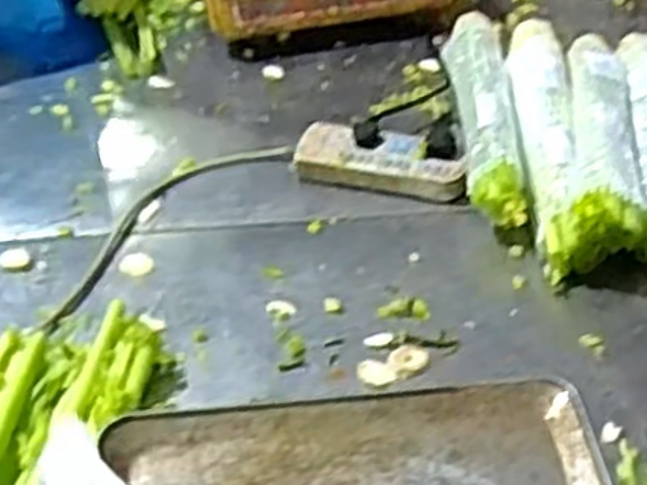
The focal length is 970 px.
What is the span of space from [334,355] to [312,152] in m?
0.263

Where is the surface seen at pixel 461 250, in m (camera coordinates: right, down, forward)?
(0.134, 0.008, 0.932)

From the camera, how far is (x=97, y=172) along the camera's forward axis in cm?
105.2

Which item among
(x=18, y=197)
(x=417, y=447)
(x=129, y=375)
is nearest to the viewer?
(x=417, y=447)

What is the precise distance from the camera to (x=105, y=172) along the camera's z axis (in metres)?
1.050

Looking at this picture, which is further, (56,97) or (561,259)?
(56,97)

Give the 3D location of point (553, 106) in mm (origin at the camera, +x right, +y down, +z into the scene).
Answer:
(246, -145, 1020)

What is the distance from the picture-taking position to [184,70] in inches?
48.39

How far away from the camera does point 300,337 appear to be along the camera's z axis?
853 mm

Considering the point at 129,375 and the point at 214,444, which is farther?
the point at 129,375

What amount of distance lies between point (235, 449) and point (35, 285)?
1.165 ft

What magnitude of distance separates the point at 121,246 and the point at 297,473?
397mm

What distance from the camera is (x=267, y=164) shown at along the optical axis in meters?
1.059

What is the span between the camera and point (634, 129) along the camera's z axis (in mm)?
976

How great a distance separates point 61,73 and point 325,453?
2.412 ft

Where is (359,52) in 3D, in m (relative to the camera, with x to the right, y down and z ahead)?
(0.047, -0.244, 1.242)

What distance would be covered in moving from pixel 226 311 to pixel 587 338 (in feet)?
1.060

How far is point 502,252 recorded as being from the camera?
3.035ft

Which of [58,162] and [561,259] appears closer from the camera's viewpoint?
[561,259]

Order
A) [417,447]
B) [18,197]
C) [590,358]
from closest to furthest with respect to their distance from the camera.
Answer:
[417,447] → [590,358] → [18,197]

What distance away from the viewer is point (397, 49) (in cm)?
124.5

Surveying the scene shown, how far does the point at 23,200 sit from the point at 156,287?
0.209m

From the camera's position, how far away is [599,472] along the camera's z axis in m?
0.604
